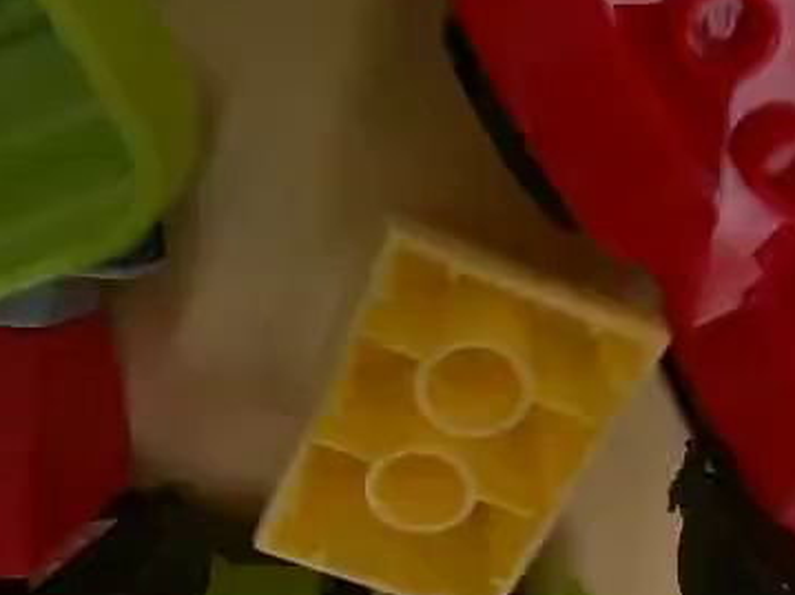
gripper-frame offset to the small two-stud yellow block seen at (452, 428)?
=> 0.1 cm right / 1.4 cm up / 0.0 cm back.
